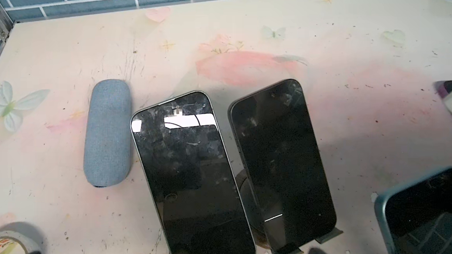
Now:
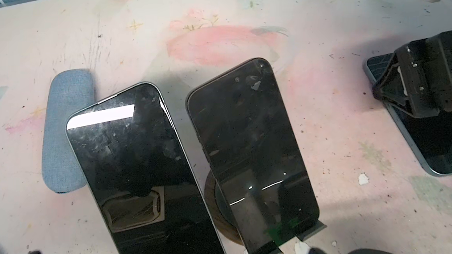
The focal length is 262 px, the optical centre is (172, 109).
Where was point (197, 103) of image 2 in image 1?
[238, 113]
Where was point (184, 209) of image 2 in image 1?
[221, 205]
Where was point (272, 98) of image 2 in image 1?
[301, 115]
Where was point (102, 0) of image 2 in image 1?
[137, 20]
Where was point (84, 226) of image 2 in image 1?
[117, 219]
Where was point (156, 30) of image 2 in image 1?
[186, 50]
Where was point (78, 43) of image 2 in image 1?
[115, 56]
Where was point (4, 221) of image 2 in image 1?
[44, 209]
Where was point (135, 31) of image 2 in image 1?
[166, 50]
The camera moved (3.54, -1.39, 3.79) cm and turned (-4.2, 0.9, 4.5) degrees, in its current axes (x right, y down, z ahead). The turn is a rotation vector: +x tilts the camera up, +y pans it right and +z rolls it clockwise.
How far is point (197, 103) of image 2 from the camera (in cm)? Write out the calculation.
Same point in image 1: (238, 113)
Lens distortion: small
Corrected for the turn = (238, 113) rotated by (4.2, -0.9, -4.5) degrees = (233, 89)
Shift in x = 233 − 197 = 36 px
Pixels from centre = 233 − 172 = 61 px
Depth = (focal length × move right − pixels from centre × move ahead) ÷ shift = (262 × 3.54 − 61 × 3.79) ÷ 36 = (927.48 − 231.19) ÷ 36 = 696.29 ÷ 36 = 19.3 cm
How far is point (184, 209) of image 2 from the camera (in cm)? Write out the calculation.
Same point in image 1: (221, 205)
Lens distortion: small, but non-square pixels can throw off triangulation
Depth by eye ≈ 18.9 cm
